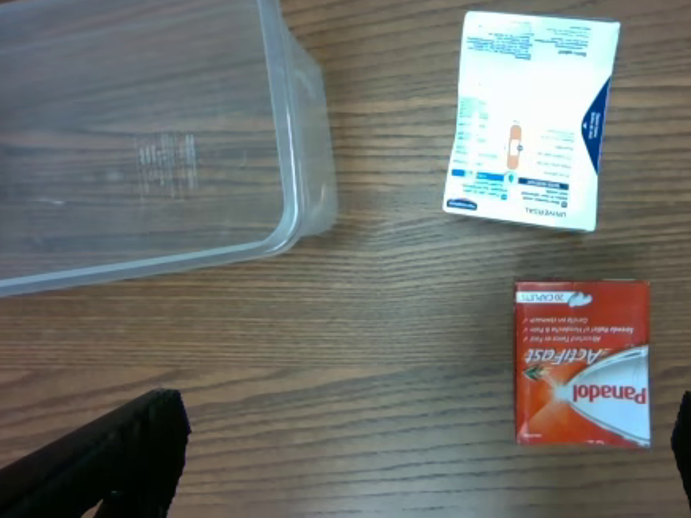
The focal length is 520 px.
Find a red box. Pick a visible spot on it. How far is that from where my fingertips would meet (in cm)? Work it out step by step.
Where the fingertips would meet: pixel (422, 419), depth ≈ 9.5 cm
Red box: pixel (580, 319), depth ≈ 27.2 cm
Ahead = object depth - fingertip depth = 27.2 - 9.5 = 17.7 cm
Right of the fingertips ≈ 8.3 cm
Down from the fingertips ≈ 1.2 cm
Total distance = √(ahead² + right² + down²) = √(17.7² + 8.3² + 1.2²) = 19.6 cm
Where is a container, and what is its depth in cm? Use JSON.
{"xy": [127, 129], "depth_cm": 33.8}
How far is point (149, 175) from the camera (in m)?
0.34
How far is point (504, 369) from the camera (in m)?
0.31
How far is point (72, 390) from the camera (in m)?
0.34
